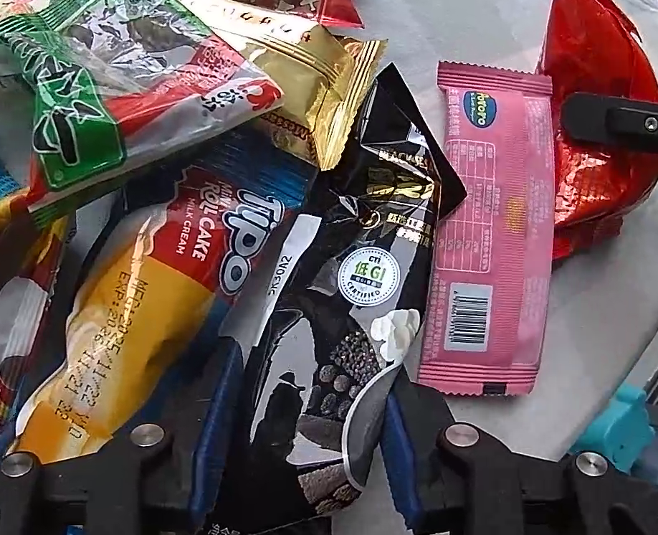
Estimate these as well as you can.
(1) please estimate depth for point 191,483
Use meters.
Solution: approx. 0.068 meters
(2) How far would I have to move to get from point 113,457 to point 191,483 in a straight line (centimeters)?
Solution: approx. 1.5 centimeters
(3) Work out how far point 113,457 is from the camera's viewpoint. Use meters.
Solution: approx. 0.068 meters
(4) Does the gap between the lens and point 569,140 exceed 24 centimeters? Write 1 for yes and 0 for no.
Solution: 0
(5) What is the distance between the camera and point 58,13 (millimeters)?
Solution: approx. 84 millimeters
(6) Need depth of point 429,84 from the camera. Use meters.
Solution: approx. 0.150 meters
